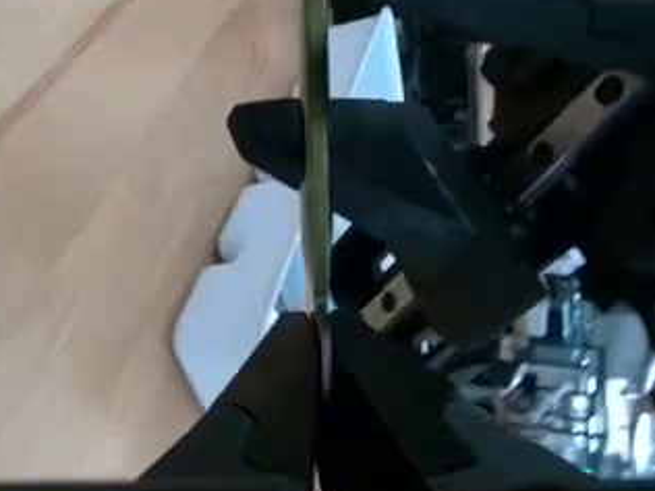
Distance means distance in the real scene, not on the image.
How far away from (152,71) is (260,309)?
0.334ft

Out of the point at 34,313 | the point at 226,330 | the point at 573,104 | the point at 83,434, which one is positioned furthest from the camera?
the point at 226,330

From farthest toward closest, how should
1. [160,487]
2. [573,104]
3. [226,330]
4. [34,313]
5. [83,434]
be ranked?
[226,330]
[83,434]
[34,313]
[573,104]
[160,487]

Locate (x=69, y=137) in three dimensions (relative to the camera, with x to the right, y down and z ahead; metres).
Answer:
(-0.082, -0.034, 0.202)

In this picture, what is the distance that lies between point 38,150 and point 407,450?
0.16 metres

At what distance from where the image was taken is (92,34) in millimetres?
208

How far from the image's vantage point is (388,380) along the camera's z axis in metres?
0.08

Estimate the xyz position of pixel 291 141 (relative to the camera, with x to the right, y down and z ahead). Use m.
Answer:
(-0.009, -0.025, 0.160)

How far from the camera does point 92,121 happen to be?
212 millimetres

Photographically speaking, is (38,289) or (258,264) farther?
(258,264)

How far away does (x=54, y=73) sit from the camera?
0.19 metres

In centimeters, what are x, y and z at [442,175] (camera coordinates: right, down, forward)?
(2.6, -1.6, 15.7)

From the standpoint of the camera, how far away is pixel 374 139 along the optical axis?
0.519 ft

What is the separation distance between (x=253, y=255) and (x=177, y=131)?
63mm

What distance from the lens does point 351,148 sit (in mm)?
156

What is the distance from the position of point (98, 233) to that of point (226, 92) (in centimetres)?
11.6

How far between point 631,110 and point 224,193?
0.20 m

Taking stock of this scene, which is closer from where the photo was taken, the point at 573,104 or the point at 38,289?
the point at 573,104

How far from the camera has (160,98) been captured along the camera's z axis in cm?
25.3

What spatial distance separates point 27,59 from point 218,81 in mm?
128

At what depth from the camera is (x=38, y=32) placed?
18.4cm

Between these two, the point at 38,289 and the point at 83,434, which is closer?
the point at 38,289

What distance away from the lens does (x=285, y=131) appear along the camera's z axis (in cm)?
16.1
